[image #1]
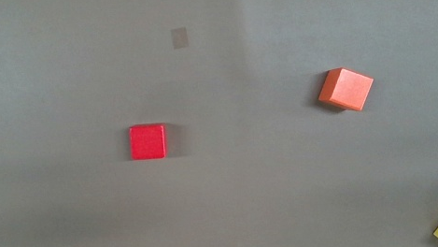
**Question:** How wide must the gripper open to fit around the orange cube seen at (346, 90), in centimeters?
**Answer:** 6.5 centimeters

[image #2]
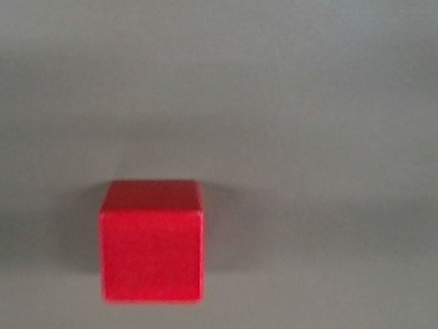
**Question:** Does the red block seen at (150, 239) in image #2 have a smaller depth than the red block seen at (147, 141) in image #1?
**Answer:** yes

